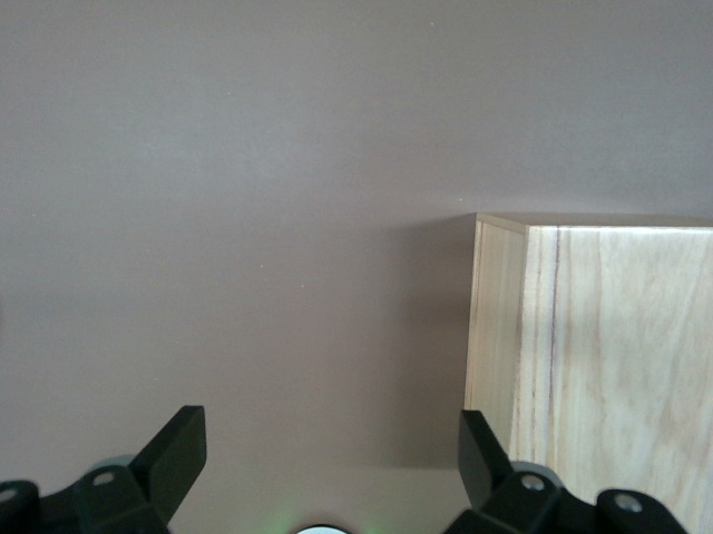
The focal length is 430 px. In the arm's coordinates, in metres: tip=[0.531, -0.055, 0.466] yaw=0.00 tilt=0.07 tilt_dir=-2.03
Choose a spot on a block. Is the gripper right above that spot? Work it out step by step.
Block: pixel (591, 377)
Spot straight below the gripper: (362, 266)
Gap right in the image ≈ 0.233 m
Gap up in the image ≈ -0.088 m
Image right, in the arm's axes = (cos(yaw), sin(yaw)) = (cos(0.00), sin(0.00)) = (1.000, 0.000)
Image up, in the arm's axes = (-sin(yaw), cos(yaw)) = (0.000, 1.000)
Move = gap right · image right + gap up · image up = 0.233 · (1.000, 0.000) + (-0.088) · (0.000, 1.000) = (0.233, -0.088) m
New position = tip + move = (0.531, -0.055) + (0.233, -0.088) = (0.764, -0.143) m
Length of the move = √(0.233² + (-0.088)²) = 0.249 m
Lined up (within 0.02 m)? 0.249 ≥ 0.02, so no
